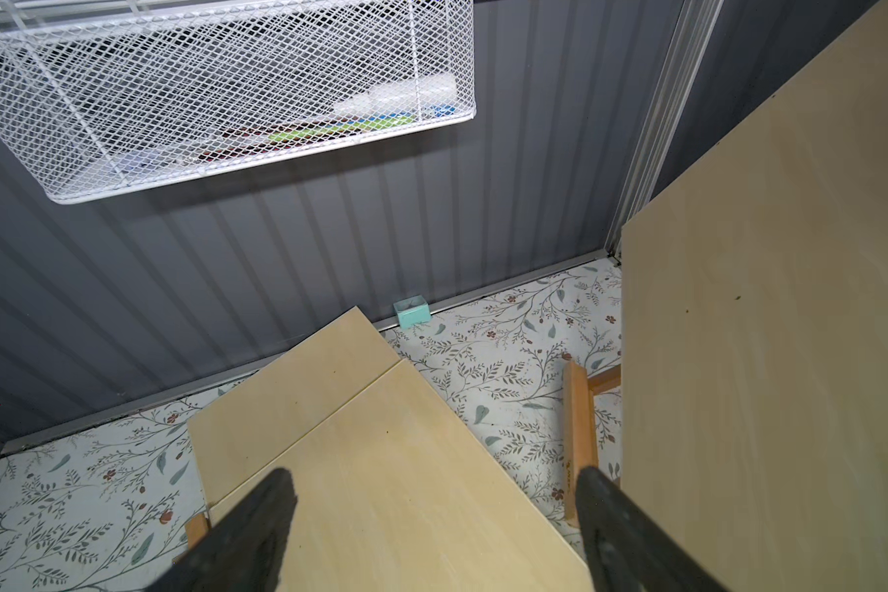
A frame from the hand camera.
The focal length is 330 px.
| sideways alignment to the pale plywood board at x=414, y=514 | left: 0.8 inches |
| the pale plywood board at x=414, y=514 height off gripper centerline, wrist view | down: 10.9 inches |
